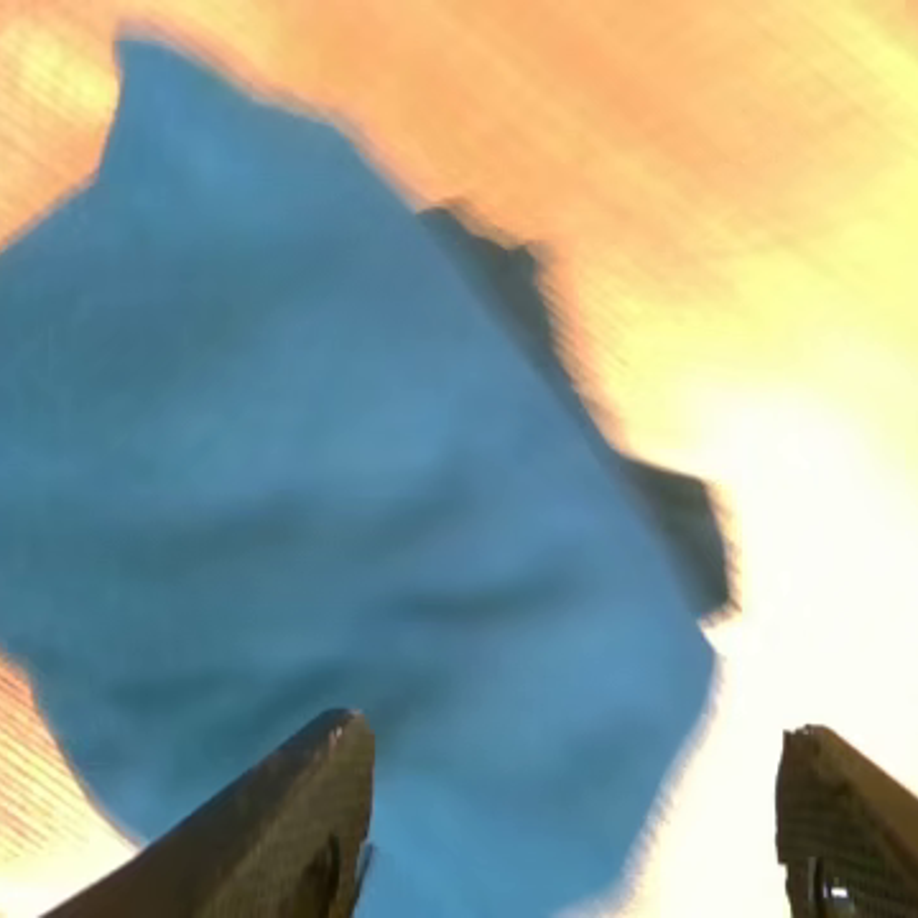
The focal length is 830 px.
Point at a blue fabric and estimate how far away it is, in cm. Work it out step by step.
Location: (212, 447)
Endpoints: (53, 727), (511, 340)
Size in pixels = √((511 - 53)² + (727 - 340)²) = 600 px
True size ≈ 23.5 cm
Depth = focal length × true size / size in pixels = 830 × 23.5 / 600 = 32.5 cm
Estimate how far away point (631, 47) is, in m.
0.398
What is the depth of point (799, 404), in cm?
39.4
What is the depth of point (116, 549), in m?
0.319
